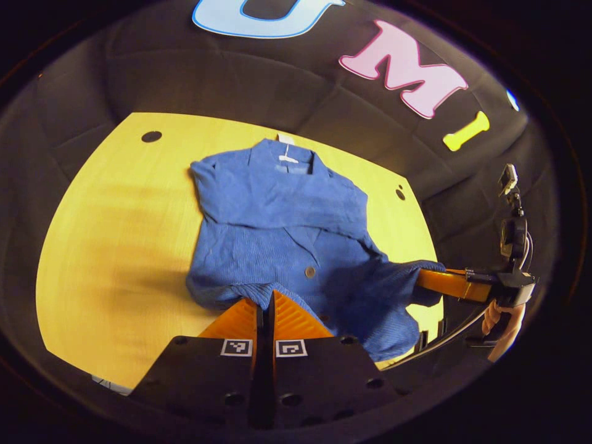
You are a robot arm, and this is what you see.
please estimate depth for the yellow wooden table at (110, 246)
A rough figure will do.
22 centimetres
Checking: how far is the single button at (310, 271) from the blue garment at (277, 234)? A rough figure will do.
10 centimetres
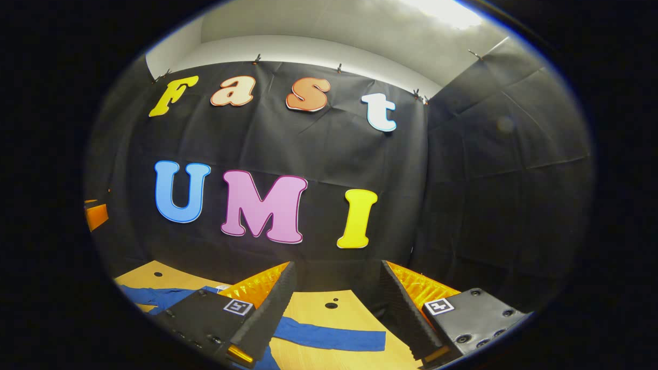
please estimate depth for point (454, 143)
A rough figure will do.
67 centimetres
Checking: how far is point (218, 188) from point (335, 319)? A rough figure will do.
78 centimetres
